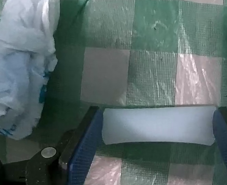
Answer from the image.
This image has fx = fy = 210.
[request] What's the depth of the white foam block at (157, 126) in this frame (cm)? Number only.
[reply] 12.2
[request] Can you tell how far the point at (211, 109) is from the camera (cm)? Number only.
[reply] 11.7
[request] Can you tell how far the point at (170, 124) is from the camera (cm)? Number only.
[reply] 12.1
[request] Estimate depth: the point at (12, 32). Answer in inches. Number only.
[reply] 4.2
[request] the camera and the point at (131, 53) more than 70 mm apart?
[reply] Yes
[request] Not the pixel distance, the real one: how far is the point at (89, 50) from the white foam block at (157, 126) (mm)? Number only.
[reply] 64
